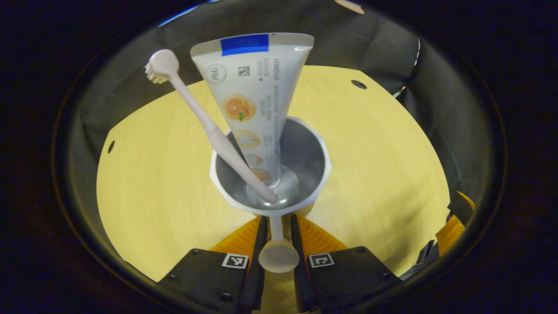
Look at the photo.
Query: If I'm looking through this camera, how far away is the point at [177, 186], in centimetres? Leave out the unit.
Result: 18
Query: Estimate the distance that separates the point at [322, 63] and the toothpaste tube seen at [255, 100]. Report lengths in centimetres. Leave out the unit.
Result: 49
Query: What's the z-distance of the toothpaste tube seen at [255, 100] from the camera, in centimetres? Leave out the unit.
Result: 5
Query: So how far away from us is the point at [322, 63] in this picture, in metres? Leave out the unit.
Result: 0.34
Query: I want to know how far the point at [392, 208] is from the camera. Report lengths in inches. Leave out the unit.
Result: 7
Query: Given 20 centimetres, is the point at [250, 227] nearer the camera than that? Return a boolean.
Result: true
